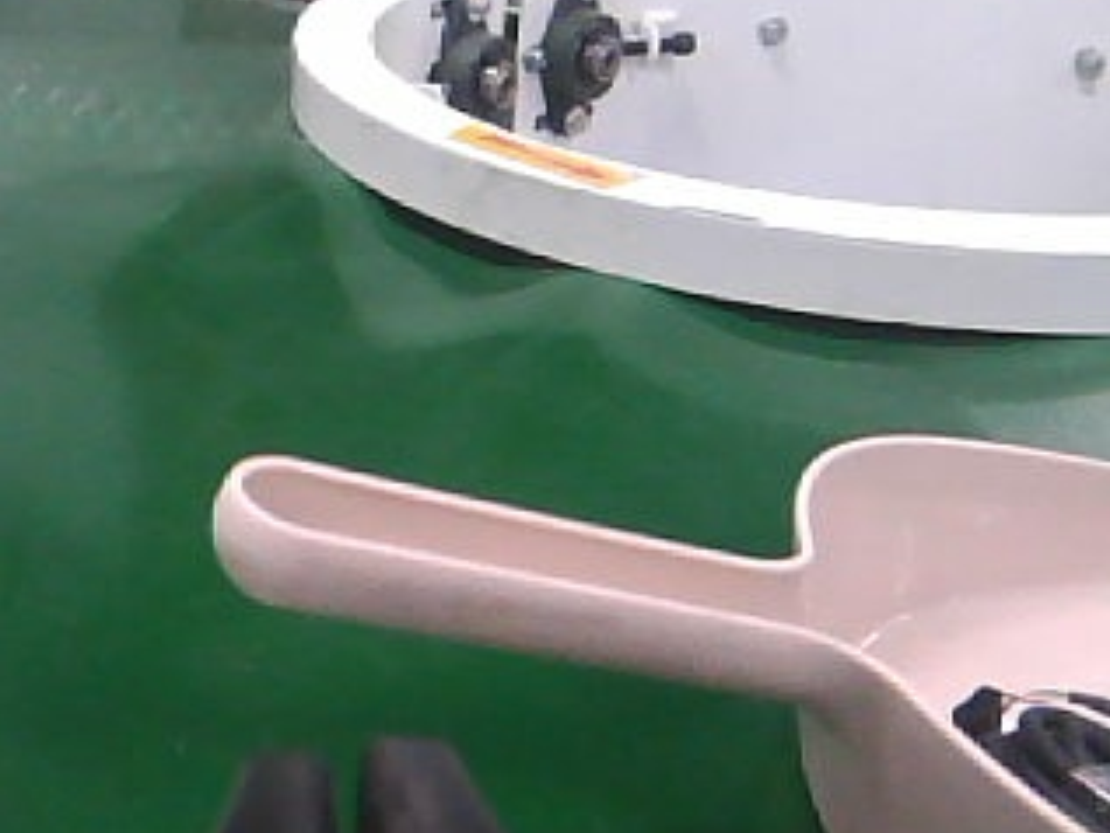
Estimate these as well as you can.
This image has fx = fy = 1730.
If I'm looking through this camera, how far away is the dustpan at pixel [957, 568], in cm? Somewhere near 45.0 cm.
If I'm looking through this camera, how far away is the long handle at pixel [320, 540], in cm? Somewhere near 30.2 cm.
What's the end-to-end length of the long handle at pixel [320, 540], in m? About 0.117 m.
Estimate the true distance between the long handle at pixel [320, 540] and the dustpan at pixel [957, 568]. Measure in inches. It's about 8.7 in.
